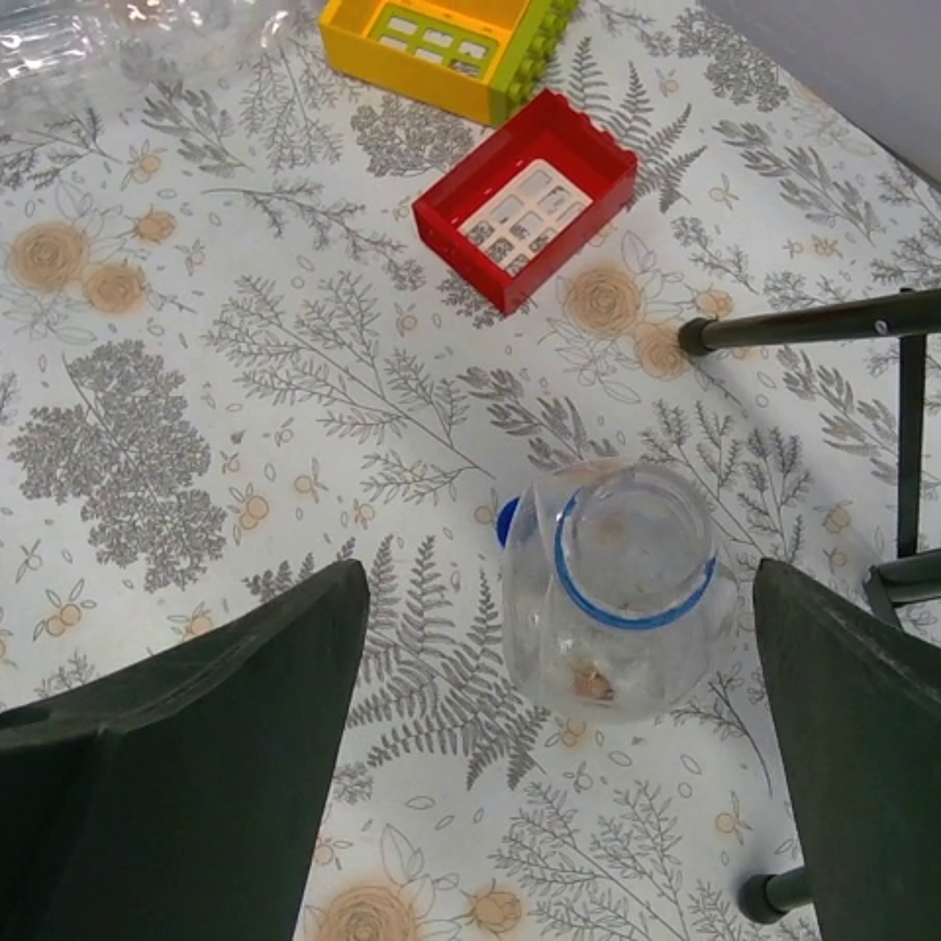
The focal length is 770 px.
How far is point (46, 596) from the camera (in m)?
0.353
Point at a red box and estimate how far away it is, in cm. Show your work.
Location: (551, 177)
Opposite edges: (453, 267), (599, 130)
Size in pixels = sqrt((599 - 453)^2 + (267 - 130)^2) = 200 px
True size ≈ 10.3 cm
Depth = focal length * true size / size in pixels = 770 * 10.3 / 200 = 39.7 cm
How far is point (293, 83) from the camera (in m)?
0.425
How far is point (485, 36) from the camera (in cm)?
43.3
